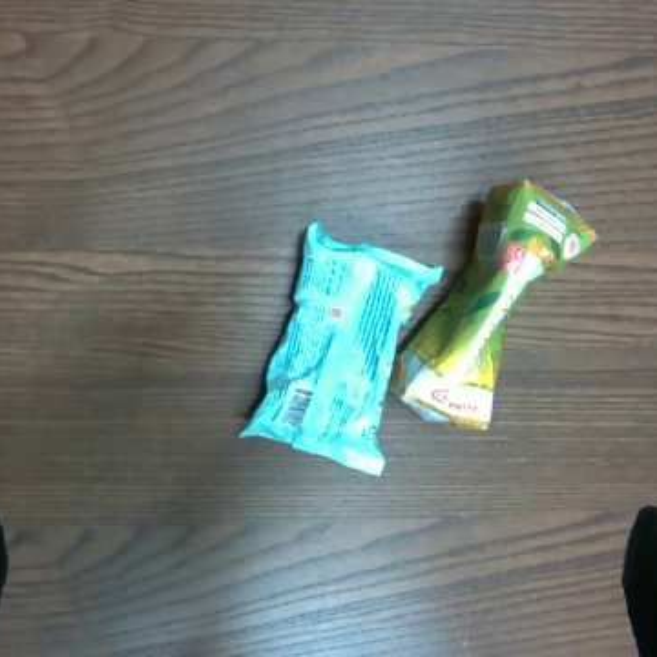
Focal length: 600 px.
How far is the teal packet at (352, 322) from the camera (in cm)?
33.8
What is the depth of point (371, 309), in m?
0.327
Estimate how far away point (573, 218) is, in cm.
30.3
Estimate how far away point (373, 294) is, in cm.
32.6
